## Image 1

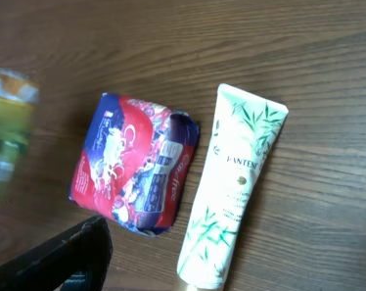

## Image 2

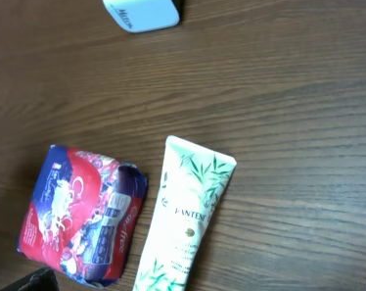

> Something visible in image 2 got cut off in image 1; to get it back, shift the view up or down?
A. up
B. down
A.
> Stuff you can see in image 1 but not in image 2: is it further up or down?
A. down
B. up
A.
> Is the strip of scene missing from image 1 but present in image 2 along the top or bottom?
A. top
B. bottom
A.
